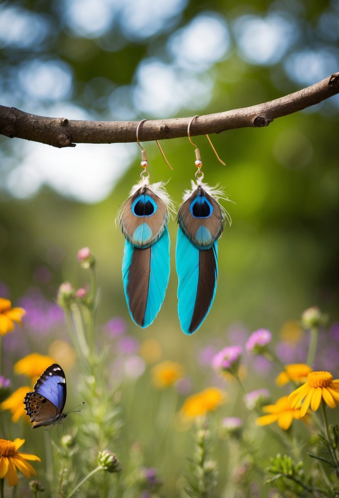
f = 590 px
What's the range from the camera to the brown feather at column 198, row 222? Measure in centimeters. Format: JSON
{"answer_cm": 24.9}

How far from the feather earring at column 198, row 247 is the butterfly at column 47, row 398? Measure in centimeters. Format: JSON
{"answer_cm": 8.5}

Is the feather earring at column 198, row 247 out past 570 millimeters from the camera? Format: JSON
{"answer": false}

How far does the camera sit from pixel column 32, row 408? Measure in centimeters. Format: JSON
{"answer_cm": 23.3}

